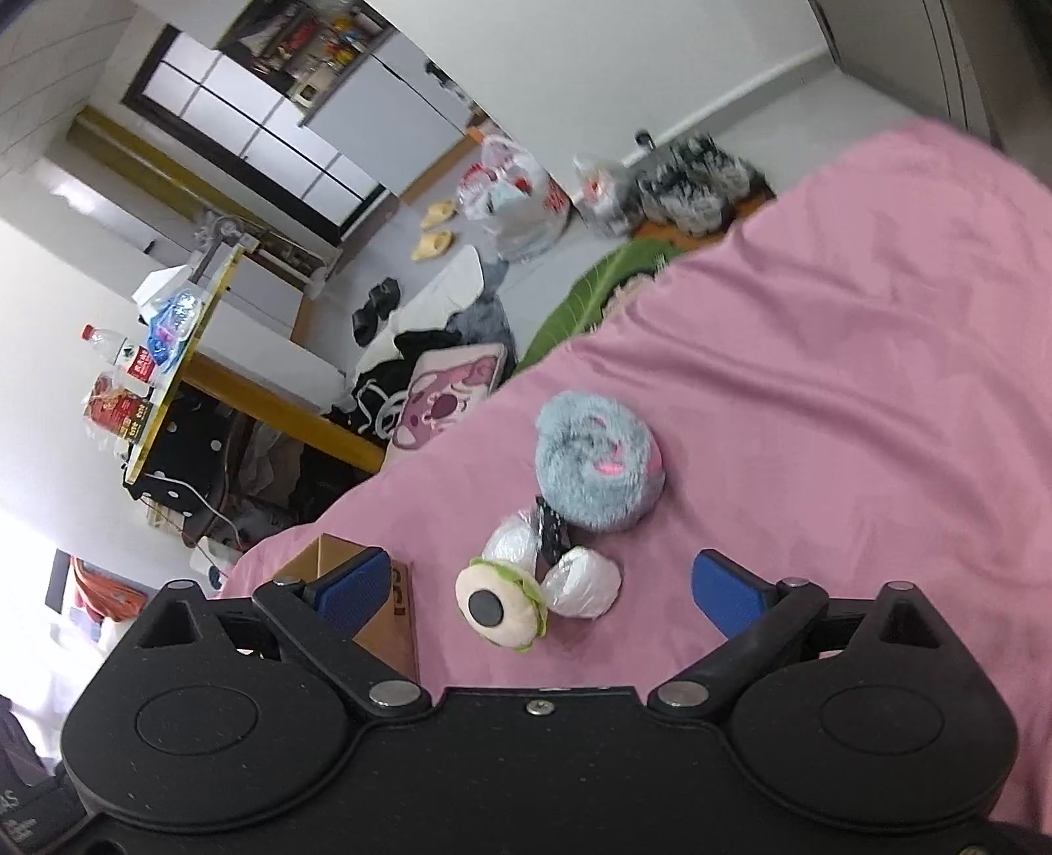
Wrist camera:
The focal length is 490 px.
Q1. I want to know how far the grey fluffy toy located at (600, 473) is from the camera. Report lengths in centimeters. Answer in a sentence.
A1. The distance from the camera to the grey fluffy toy located at (600, 473) is 27.1 cm.

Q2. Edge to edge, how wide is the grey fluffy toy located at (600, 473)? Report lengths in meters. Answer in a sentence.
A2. A grasp on the grey fluffy toy located at (600, 473) requires a jaw opening of about 0.073 m.

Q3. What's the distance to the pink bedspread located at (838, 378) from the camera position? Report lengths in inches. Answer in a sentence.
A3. Along the camera's viewing axis, the pink bedspread located at (838, 378) is 9.2 in out.

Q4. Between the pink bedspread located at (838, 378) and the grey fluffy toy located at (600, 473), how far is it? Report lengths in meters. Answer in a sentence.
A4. Between the grey fluffy toy located at (600, 473) and the pink bedspread located at (838, 378), the distance is 0.146 m.

